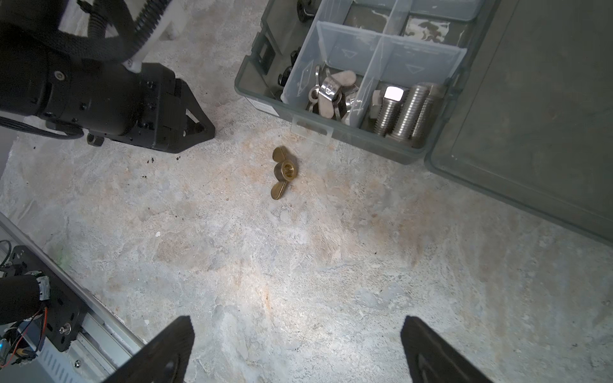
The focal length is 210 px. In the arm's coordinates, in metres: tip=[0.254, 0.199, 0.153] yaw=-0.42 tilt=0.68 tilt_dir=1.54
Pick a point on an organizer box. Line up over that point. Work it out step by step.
Organizer box: at (331, 132)
Spot straight below the gripper: (334, 275)
Gap right in the image ≈ 0.007 m
Gap up in the image ≈ 0.127 m
Image right, in the arm's axes = (cos(yaw), sin(yaw)) = (cos(-0.42), sin(-0.42)) = (0.913, -0.408)
Image up, in the arm's axes = (-sin(yaw), cos(yaw)) = (0.408, 0.913)
Move = gap right × image right + gap up × image up = 0.007 × (0.913, -0.408) + 0.127 × (0.408, 0.913) = (0.058, 0.113) m
Target = tip + move = (0.254, 0.199) + (0.058, 0.113) = (0.312, 0.312) m
Distance to move = √(0.058² + 0.113²) = 0.127 m
Lined up already (within 0.02 m)? 0.127 ≥ 0.02, so no
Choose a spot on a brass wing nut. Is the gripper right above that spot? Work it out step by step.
Brass wing nut: at (283, 172)
Spot straight below the gripper: (334, 275)
Gap right in the image ≈ -0.049 m
Gap up in the image ≈ 0.103 m
Image right, in the arm's axes = (cos(yaw), sin(yaw)) = (cos(-0.42), sin(-0.42)) = (0.913, -0.408)
Image up, in the arm's axes = (-sin(yaw), cos(yaw)) = (0.408, 0.913)
Move = gap right × image right + gap up × image up = -0.049 × (0.913, -0.408) + 0.103 × (0.408, 0.913) = (-0.003, 0.114) m
Target = tip + move = (0.254, 0.199) + (-0.003, 0.114) = (0.251, 0.313) m
Distance to move = √((-0.003)² + 0.114²) = 0.114 m
Lined up (within 0.02 m)? 0.114 ≥ 0.02, so no
